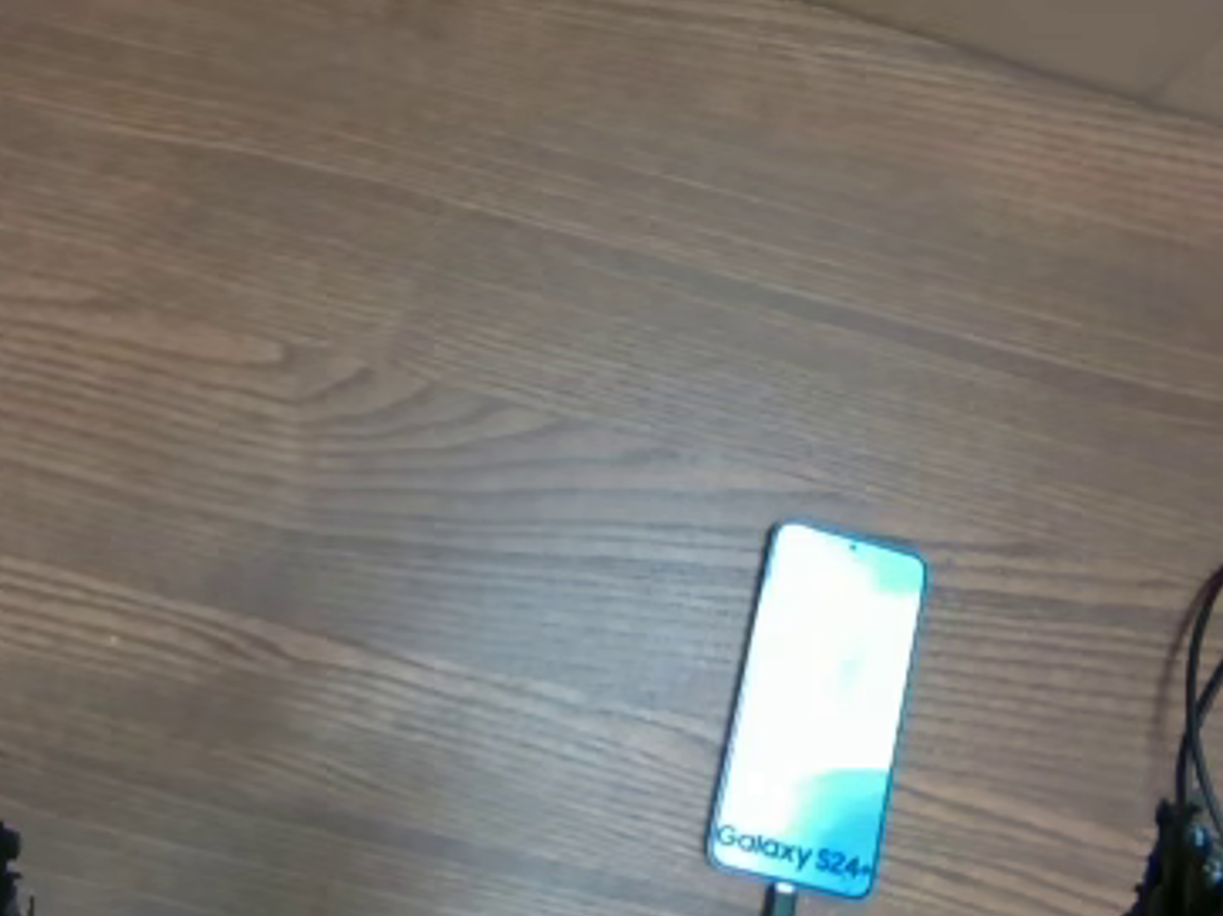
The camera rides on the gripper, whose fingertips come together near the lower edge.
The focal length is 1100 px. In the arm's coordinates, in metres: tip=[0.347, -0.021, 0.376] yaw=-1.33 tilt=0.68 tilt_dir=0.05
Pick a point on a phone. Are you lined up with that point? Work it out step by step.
Phone: at (847, 584)
Going straight down, the gripper lands at: (401, 778)
Error right in the image ~ 0.199 m
Error up in the image ~ 0.087 m
Image right, in the arm's axes = (cos(yaw), sin(yaw)) = (cos(-1.33), sin(-1.33)) = (0.238, -0.971)
Image up, in the arm's axes = (-sin(yaw), cos(yaw)) = (0.971, 0.238)
Move = error right * image right + error up * image up = 0.199 * (0.238, -0.971) + 0.087 * (0.971, 0.238) = (0.132, -0.173) m
Goal = tip + move = (0.347, -0.021) + (0.132, -0.173) = (0.479, -0.194) m
Length of the move = sqrt(0.132**2 + (-0.173)**2) = 0.218 m
Lined up (within 0.02 m)? 0.218 >= 0.02, so no
